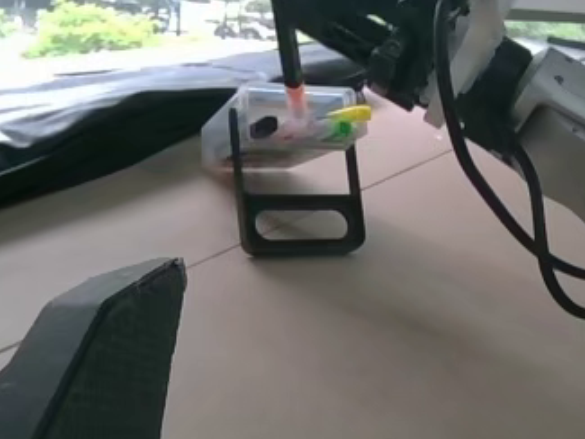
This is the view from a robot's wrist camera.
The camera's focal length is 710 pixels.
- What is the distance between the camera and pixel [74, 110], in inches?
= 17.3
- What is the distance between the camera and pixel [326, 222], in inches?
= 17.4
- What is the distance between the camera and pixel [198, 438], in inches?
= 10.5
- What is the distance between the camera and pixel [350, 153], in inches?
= 15.9
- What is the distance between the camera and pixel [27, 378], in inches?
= 2.6
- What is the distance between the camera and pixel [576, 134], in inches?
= 12.1
